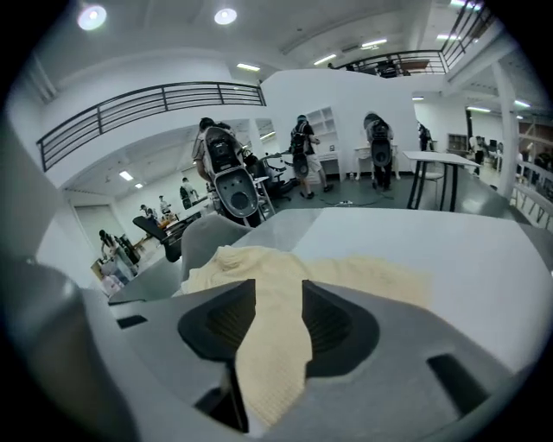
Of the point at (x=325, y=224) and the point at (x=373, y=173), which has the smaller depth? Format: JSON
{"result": "point at (x=325, y=224)"}
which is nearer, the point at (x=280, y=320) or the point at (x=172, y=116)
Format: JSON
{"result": "point at (x=280, y=320)"}
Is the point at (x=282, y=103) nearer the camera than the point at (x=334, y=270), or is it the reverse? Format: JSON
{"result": "point at (x=334, y=270)"}
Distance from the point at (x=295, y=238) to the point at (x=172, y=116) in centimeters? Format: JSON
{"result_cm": 371.5}
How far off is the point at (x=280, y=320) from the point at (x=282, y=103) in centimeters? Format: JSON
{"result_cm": 471.5}
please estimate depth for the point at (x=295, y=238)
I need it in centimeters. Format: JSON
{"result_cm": 37.9}
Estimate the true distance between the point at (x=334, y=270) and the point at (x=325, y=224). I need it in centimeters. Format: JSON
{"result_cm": 18.0}
